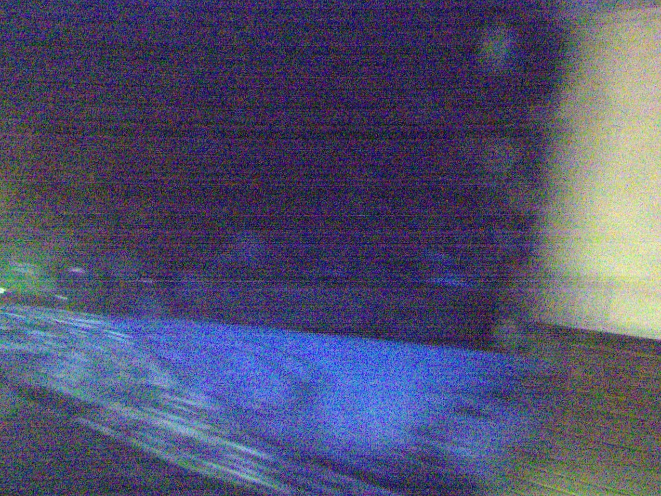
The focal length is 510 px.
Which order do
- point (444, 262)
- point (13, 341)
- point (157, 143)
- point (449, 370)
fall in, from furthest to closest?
point (157, 143), point (444, 262), point (449, 370), point (13, 341)

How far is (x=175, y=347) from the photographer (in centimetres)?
878

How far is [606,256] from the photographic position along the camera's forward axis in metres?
3.35

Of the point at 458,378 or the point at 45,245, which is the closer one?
the point at 458,378

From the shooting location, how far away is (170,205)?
16205mm

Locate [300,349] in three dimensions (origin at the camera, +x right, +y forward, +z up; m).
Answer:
(-0.57, 9.80, -1.89)

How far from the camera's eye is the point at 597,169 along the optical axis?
340cm

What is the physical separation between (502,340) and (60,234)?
1269cm

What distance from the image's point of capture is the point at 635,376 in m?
2.09

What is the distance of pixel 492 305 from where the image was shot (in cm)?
1327

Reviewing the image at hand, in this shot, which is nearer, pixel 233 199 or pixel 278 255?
pixel 278 255

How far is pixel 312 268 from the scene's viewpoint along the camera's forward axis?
13.8 metres

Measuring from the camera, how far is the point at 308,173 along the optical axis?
57.9ft

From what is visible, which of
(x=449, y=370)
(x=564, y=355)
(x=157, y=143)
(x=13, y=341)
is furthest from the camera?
(x=157, y=143)

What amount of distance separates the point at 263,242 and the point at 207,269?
1.74m

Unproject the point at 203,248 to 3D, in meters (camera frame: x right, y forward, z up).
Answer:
(-3.58, 14.56, -0.04)

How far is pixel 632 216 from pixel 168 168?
16.7 m

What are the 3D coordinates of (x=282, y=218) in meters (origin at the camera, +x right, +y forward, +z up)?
(-1.43, 15.69, 0.84)

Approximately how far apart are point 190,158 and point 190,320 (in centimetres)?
740

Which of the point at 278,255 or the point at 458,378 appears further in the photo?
the point at 278,255

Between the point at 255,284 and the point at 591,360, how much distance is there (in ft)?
39.8

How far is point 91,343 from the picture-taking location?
27.1 feet

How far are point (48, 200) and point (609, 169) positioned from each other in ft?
56.2
